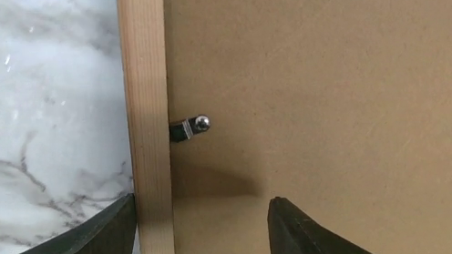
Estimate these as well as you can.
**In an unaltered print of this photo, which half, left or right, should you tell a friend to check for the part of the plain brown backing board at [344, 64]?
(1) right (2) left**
1

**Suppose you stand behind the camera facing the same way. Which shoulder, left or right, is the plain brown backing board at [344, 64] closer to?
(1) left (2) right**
2

